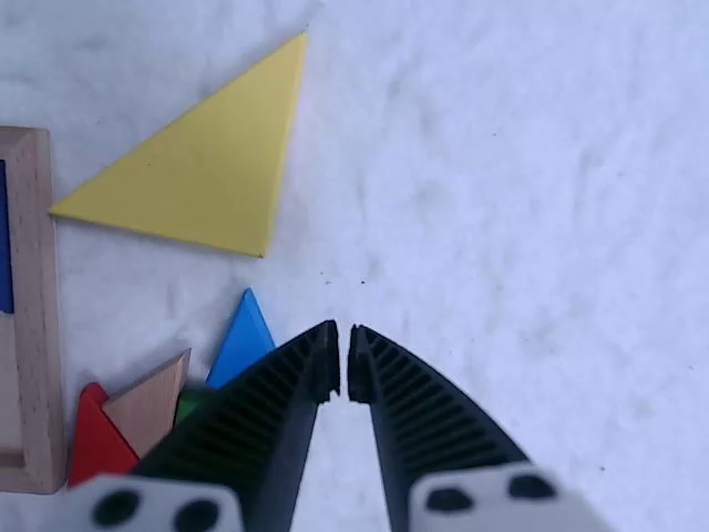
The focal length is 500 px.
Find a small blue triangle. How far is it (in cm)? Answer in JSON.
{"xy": [247, 343], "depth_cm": 16.7}
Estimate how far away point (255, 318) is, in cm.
16.5
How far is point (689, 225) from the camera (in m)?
0.163
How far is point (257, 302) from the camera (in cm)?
16.9
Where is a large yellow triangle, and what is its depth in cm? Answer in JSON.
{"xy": [197, 183], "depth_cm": 15.5}
